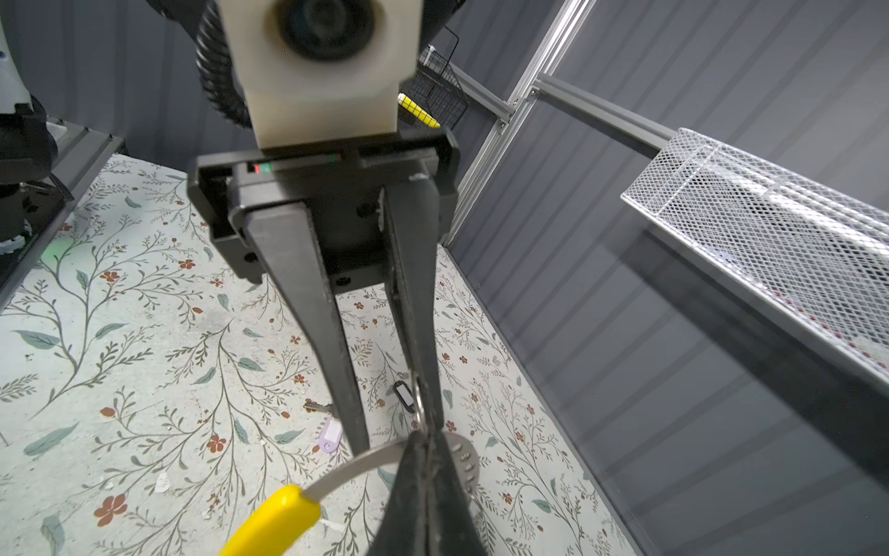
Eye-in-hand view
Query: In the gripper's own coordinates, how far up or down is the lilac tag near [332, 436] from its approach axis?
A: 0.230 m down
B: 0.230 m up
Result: A
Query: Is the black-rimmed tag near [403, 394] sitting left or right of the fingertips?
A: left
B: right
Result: A
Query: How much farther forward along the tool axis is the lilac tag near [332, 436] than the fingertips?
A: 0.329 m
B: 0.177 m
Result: B
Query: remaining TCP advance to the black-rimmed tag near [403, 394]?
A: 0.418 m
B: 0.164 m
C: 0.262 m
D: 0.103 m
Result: C
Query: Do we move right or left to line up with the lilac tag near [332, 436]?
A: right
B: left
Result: B
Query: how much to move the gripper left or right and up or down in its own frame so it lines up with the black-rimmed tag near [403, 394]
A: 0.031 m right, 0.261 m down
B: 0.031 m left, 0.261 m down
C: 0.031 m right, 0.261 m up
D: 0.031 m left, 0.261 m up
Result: B
